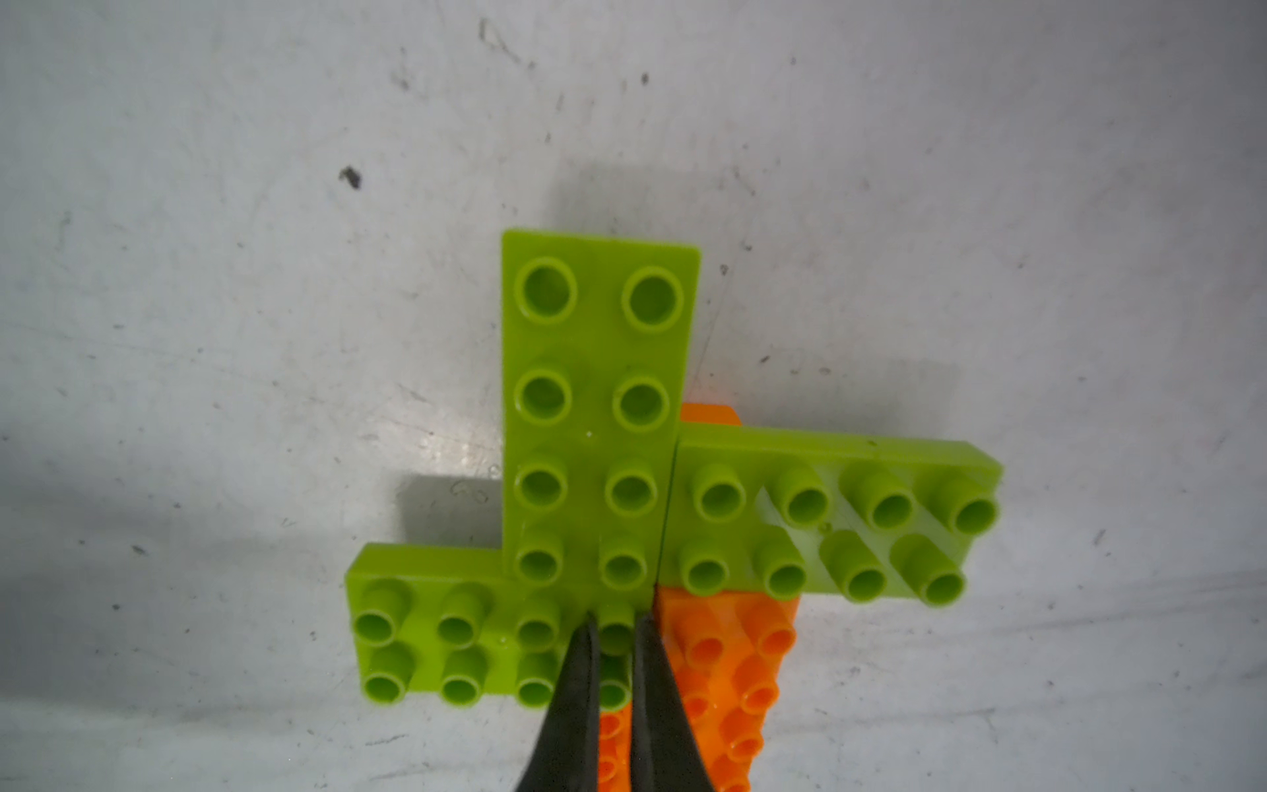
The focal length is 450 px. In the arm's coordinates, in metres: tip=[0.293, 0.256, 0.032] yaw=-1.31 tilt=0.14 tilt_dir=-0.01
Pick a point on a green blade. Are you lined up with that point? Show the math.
Green blade: at (439, 637)
Spot straight below the gripper: (623, 649)
Offset right in the picture ≈ -0.038 m
Offset up in the picture ≈ 0.006 m
Picture right, in the arm's axes = (cos(yaw), sin(yaw)) = (cos(-1.31), sin(-1.31)) = (0.258, -0.966)
Picture up, in the arm's axes = (-sin(yaw), cos(yaw)) = (0.966, 0.258)
Move = offset right × picture right + offset up × picture up = -0.038 × (0.258, -0.966) + 0.006 × (0.966, 0.258) = (-0.004, 0.038) m
Goal = tip + move = (0.293, 0.256) + (-0.004, 0.038) = (0.289, 0.294) m
Distance to move = √((-0.004)² + 0.038²) = 0.038 m
Lined up (within 0.02 m)? 0.038 ≥ 0.02, so no
